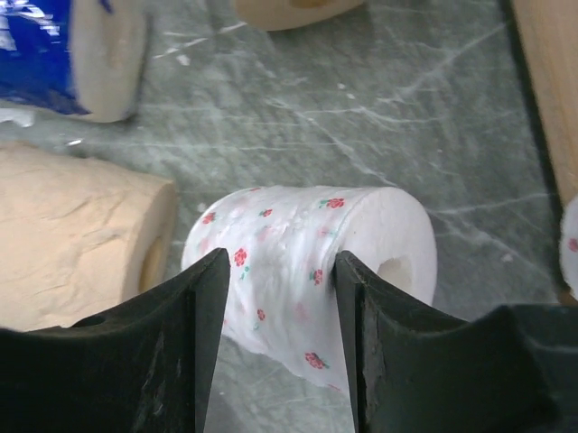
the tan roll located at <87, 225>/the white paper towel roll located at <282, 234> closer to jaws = The white paper towel roll.
